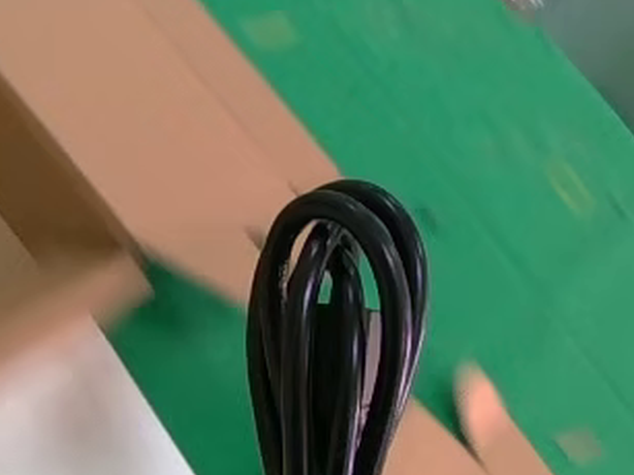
Query: How far from the camera would you say the point at (484,281) is? A rough figure will do. Reply in plain English.
Result: I'd say 54cm.
Query: Depth check: which is nearer the camera, the point at (13,34) or the point at (573,422)? Reply in plain English.
Result: It looks like the point at (13,34) is nearer.
Query: Estimate depth: the point at (308,465). A rough figure will do. Reply in plain English.
Result: Its depth is about 13cm.
Query: Depth reading at the point at (116,29)? A rough figure will do. Reply in plain English.
Result: 45cm from the camera.
